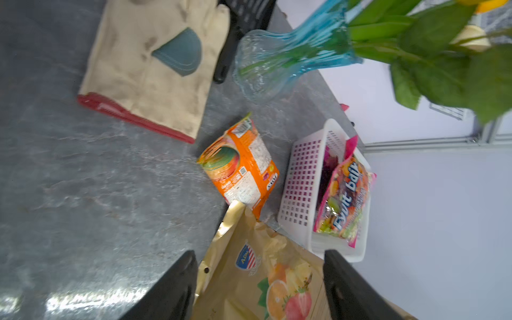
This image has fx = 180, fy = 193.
How much reach is still needed along the approach axis to get level with the white basket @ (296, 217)?
=> 20.7 cm.
Which way must you shift to be aligned with the white basket: left or right?
=> I'm going with right.
